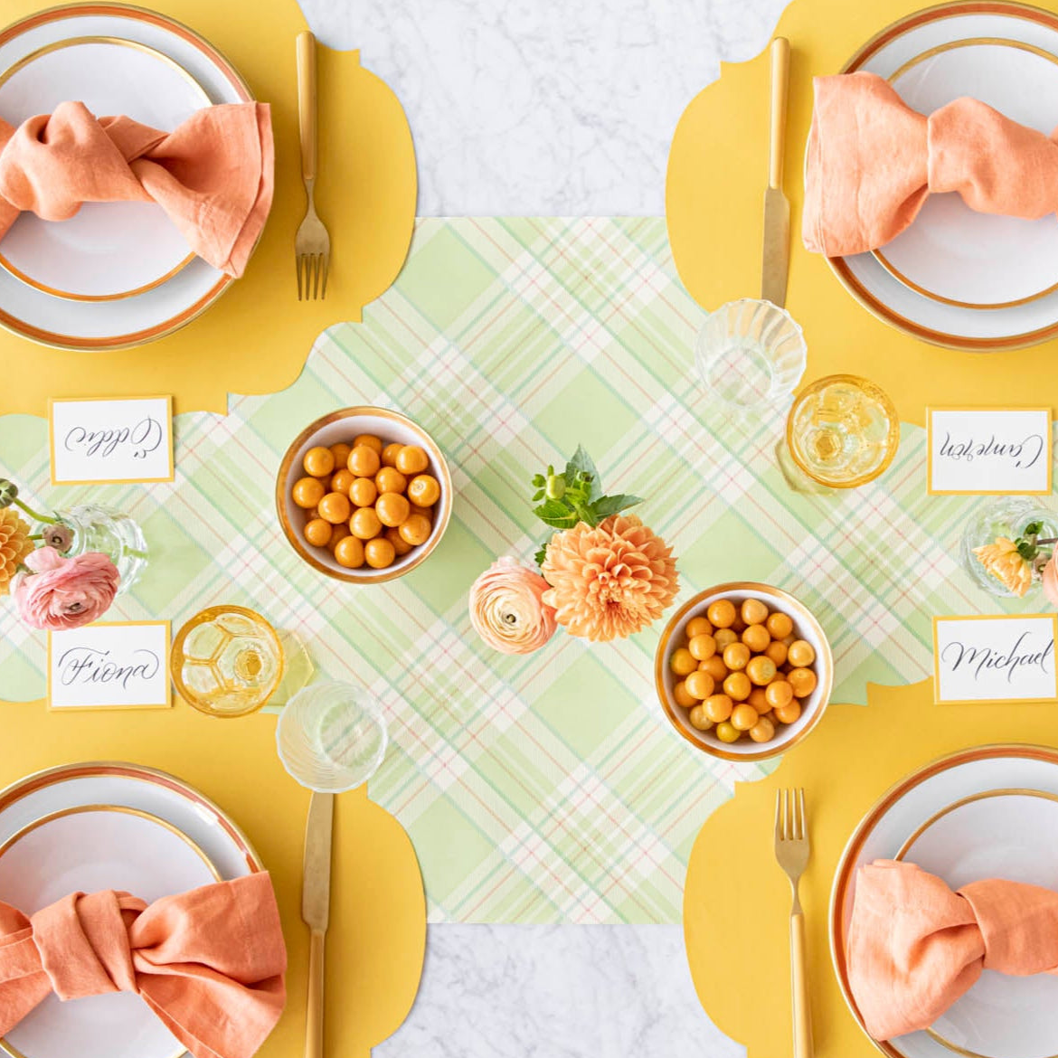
The estimated depth of the gold fork at pixel 793,869 from the camera is 99.0 cm.
Seen from the camera, the white dinner plate with gold rim at pixel 91,858 lies at a depth of 98.1 cm.
The bowl of golden berries at pixel 744,671 has a depth from the camera of 94.4 cm.
From the lens, the gold knife at pixel 316,927 is about 98.6 cm away.
Point 873,992 lies at roughly 94.1 cm from the camera.
The distance between the camera and the white ceramic bowl at pixel 348,433 comes out to 96.6 cm.
